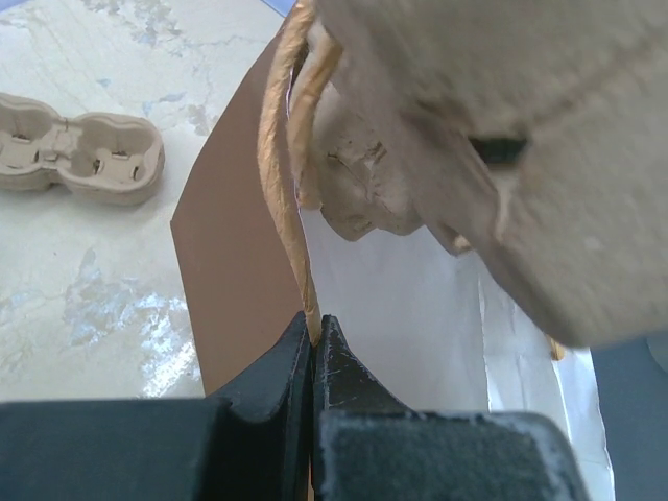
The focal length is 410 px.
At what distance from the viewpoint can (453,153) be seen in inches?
3.97

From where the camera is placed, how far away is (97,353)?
44.8 centimetres

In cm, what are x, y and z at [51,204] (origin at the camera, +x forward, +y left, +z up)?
(49.7, 35.7, 6.2)

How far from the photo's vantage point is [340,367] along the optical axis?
0.093 metres

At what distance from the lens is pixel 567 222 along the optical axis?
8.0 cm

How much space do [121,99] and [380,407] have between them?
67.9 centimetres

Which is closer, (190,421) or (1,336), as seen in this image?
(190,421)

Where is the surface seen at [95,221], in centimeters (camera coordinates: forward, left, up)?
(50.4, 30.7, 4.0)

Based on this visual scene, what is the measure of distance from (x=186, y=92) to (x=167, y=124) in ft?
0.230

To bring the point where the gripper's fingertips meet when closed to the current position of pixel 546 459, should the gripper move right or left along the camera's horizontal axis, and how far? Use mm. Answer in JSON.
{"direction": "right", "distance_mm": 24}

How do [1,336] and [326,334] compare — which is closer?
[326,334]

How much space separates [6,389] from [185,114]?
413 millimetres

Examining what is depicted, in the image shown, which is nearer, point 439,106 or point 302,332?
point 439,106

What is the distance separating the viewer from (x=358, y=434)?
0.032 metres

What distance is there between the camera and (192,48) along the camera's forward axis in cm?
65.9

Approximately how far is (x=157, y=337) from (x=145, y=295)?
0.053 m

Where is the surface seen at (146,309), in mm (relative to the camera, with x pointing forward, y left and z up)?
(481, 231, -66)

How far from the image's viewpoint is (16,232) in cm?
47.3

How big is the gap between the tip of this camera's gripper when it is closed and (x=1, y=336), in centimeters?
45.5

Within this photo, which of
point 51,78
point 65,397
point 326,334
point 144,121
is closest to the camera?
point 326,334

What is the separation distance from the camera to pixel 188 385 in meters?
0.462

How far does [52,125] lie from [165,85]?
0.193m

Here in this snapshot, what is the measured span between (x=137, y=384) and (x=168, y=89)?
0.430 meters

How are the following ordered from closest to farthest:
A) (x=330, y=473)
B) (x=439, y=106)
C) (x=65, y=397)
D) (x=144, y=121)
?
(x=330, y=473), (x=439, y=106), (x=65, y=397), (x=144, y=121)

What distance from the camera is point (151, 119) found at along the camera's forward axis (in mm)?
585

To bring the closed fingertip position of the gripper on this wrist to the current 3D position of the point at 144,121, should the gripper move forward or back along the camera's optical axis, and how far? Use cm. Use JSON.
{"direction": "forward", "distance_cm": 34.8}

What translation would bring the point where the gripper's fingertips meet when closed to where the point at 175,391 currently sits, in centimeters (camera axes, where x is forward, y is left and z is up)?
(30.7, 17.8, -13.1)
